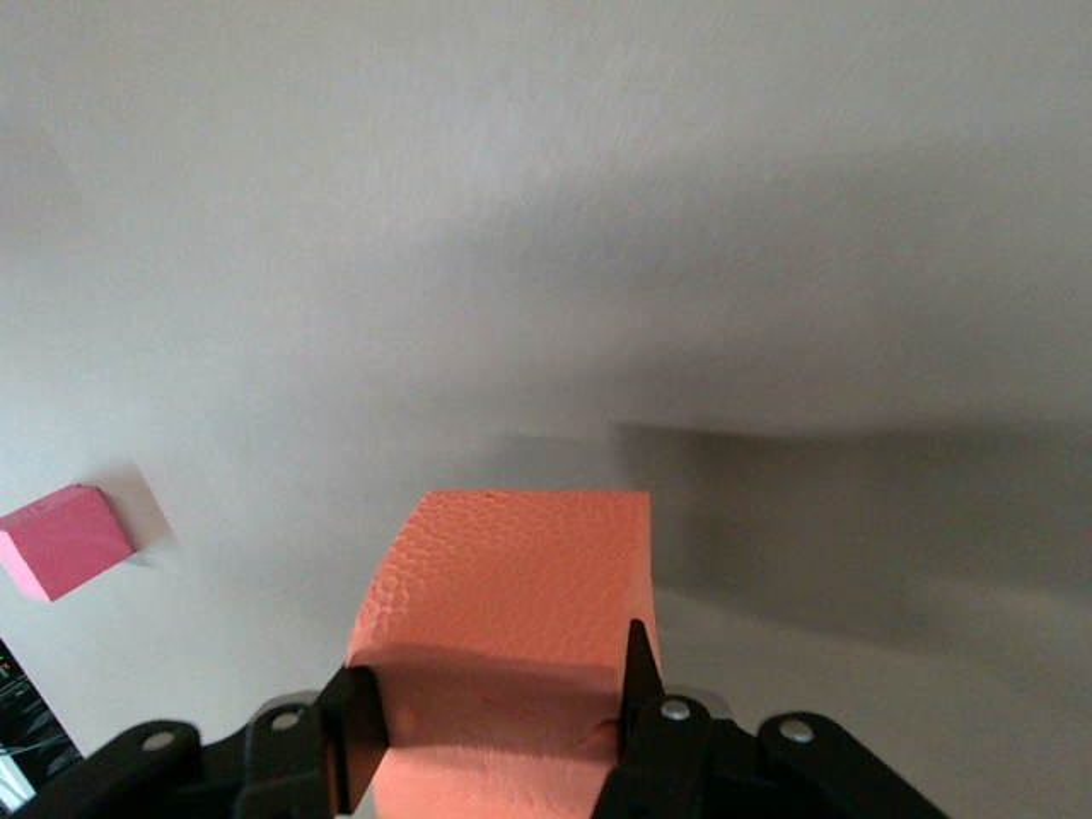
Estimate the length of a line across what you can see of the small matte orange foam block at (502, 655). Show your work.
Actual size: about 5.5 cm
Edge pixels: (348, 655), (625, 655)
Size in pixels = 625 - 348 = 277 px
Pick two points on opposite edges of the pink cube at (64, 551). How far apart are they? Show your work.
Actual size: about 7.1 cm
Edge pixels: (37, 502), (82, 582)
Size in pixels = sqrt((82 - 37)^2 + (582 - 502)^2) = 92 px
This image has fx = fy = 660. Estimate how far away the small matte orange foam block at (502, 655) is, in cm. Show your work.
Depth = focal length * actual size / size in pixels = 660 * 5.5 / 277 = 13.1 cm
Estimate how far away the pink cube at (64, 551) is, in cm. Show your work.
Depth = focal length * actual size / size in pixels = 660 * 7.1 / 92 = 50.9 cm
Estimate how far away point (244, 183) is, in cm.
28.0
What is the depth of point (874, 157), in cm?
15.7
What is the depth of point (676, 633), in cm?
25.6
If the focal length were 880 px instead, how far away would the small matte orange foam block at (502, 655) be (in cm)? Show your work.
Depth = focal length * actual size / size in pixels = 880 * 5.5 / 277 = 17.5 cm
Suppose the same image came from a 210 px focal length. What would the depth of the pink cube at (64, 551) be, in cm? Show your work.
Depth = focal length * actual size / size in pixels = 210 * 7.1 / 92 = 16.2 cm
